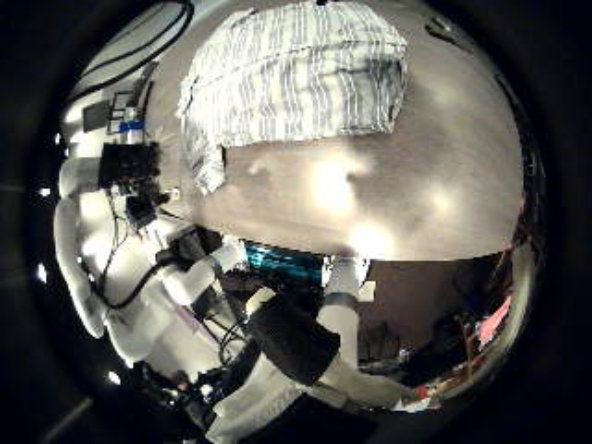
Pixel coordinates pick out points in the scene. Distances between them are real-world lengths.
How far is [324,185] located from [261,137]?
173 mm

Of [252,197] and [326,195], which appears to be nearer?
[326,195]

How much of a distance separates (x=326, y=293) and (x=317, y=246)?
0.130 m

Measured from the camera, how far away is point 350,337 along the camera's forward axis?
19.7cm

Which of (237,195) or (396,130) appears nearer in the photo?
(396,130)

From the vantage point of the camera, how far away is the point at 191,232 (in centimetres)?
167.6

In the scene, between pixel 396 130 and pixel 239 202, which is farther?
pixel 239 202

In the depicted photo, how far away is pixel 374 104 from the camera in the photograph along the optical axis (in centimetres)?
17.4

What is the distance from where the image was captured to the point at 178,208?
0.553 m

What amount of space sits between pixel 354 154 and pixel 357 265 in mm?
315

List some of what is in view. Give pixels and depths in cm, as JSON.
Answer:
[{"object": "sleeve", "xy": [195, 158], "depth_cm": 37.9}]

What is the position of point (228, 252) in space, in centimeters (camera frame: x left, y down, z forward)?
(25.4, 13.7, 52.6)

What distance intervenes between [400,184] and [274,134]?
0.877ft

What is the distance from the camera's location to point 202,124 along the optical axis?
326 mm

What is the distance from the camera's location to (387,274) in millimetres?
1035

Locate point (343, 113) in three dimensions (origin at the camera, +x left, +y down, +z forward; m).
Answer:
(-0.092, -0.187, 0.202)

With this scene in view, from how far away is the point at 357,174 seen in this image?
9.53 inches

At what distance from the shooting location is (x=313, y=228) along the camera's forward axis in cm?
31.7
